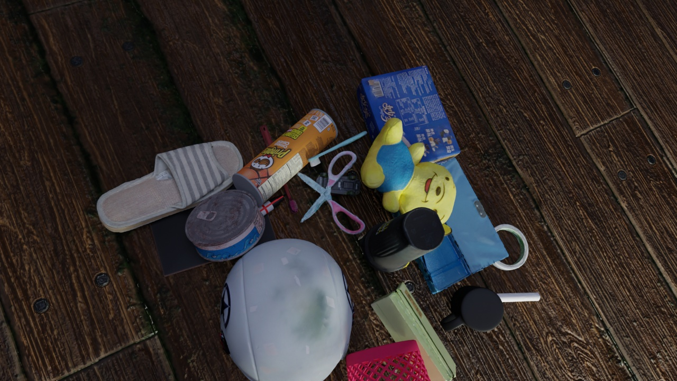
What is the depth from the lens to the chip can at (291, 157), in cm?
91.9
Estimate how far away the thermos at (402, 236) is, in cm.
85.7
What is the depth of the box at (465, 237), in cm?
98.0
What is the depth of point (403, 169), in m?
0.87
